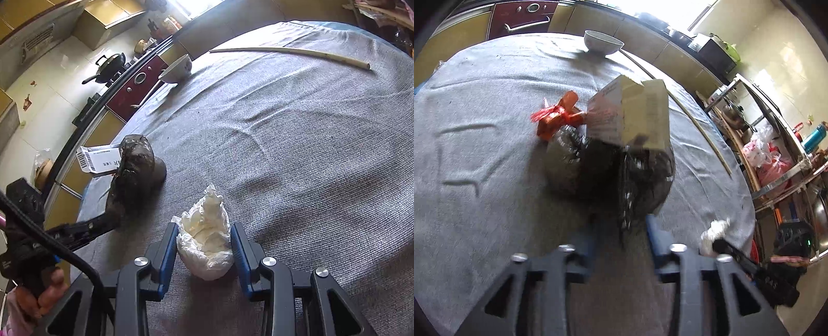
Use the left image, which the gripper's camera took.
distance between pixel x=338, y=125 and the bag near x=136, y=174 = 0.215 meters
the long pale stick near x=296, y=50-pixel x=90, y=74 closer to camera = The long pale stick near x=296, y=50
closer to camera (the white box near x=101, y=160 vs the bag near x=136, y=174) = The bag
pixel x=341, y=95 depth estimate = 0.129 meters
sensor-to-crumpled white tissue near x=206, y=238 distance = 0.106 meters
range the long pale stick near x=296, y=50 to the crumpled white tissue near x=206, y=238 = 0.296 meters
pixel x=233, y=195 distance from viewpoint = 0.149 meters
direct distance the white box near x=101, y=160–pixel x=92, y=158 = 0.014 meters
